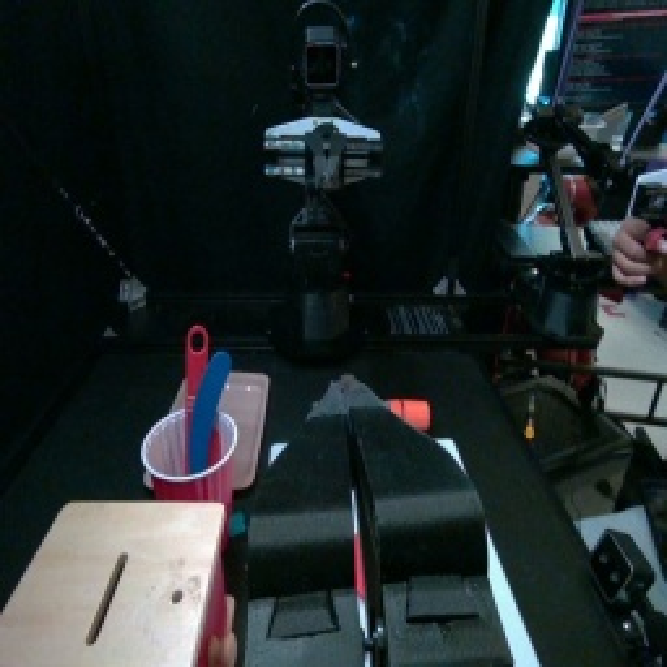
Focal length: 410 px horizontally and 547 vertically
deeper object, pixel (334, 368) vs pixel (444, 509): Pixel (334, 368)
pixel (407, 457) camera distance: 9.2 centimetres
proximity winner pixel (376, 449) vs pixel (264, 522): Pixel (264, 522)
pixel (287, 582) depth: 7.1 centimetres
depth reading for pixel (178, 491): 37.8 centimetres
direct distance pixel (178, 491)–pixel (287, 582): 34.4 centimetres
